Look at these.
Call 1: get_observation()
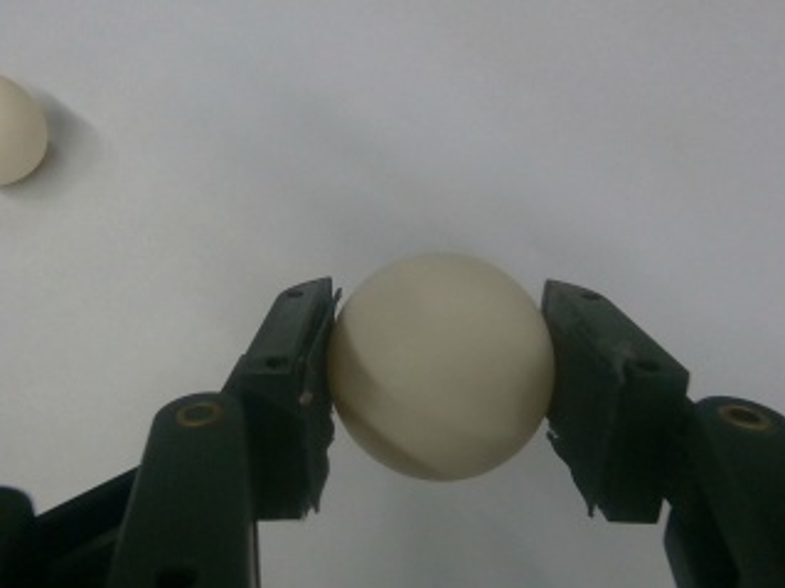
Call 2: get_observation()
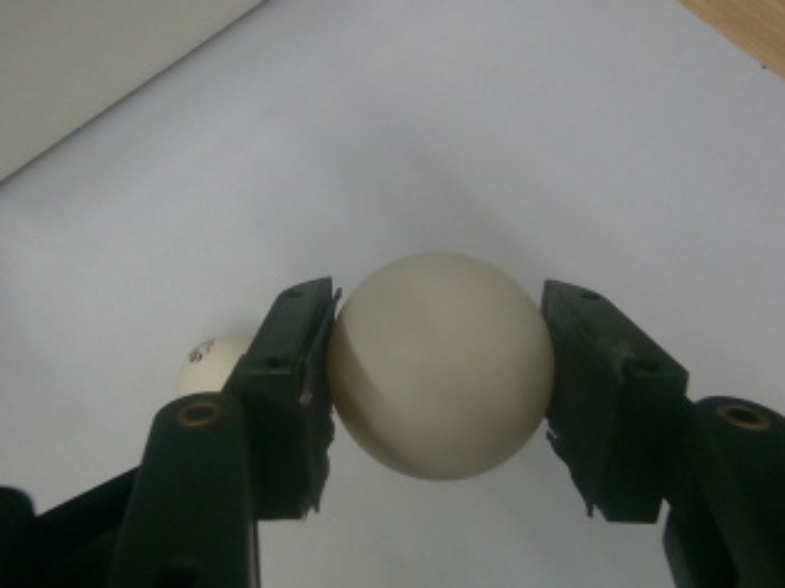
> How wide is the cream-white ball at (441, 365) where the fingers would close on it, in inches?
1.5in
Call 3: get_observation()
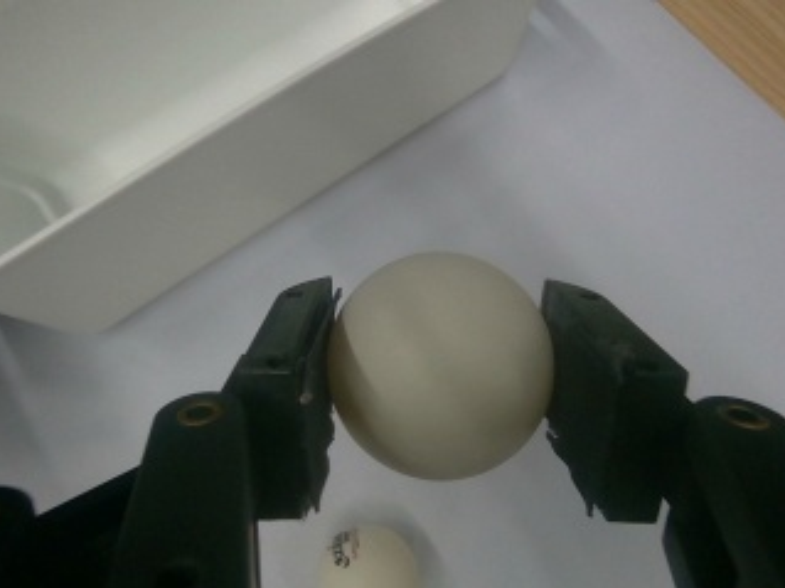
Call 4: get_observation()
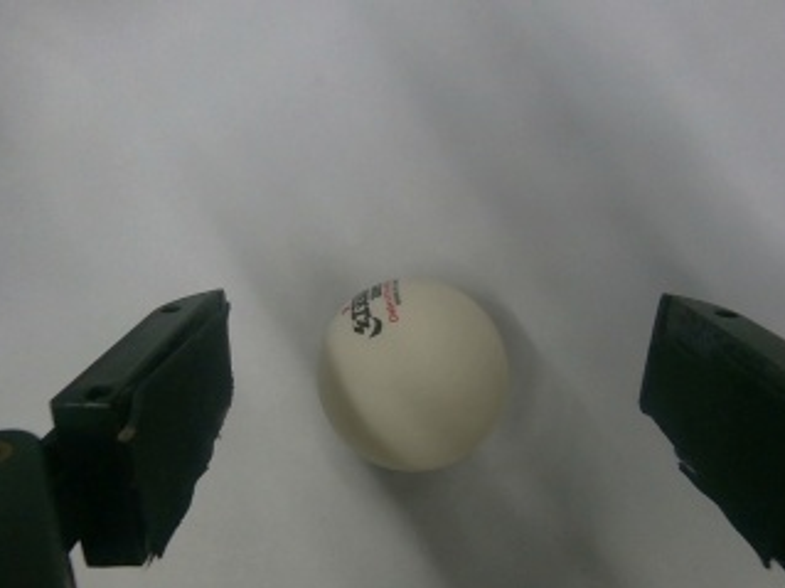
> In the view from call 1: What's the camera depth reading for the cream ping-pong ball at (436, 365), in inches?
3.4in
